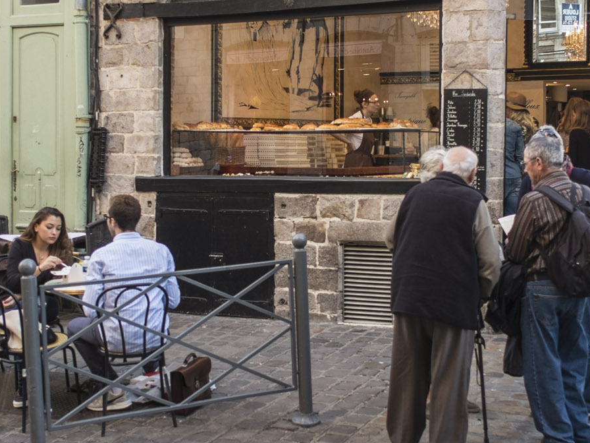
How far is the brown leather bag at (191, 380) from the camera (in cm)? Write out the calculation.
Opposite edges: (190, 353), (191, 413)
Real size: about 36.2 cm
Size in pixels = sqrt((191 - 190)^2 + (413 - 353)^2) = 60 px
Focal length: about 1050 px
Depth = focal length * real size / size in pixels = 1050 * 36.2 / 60 = 633.5 cm
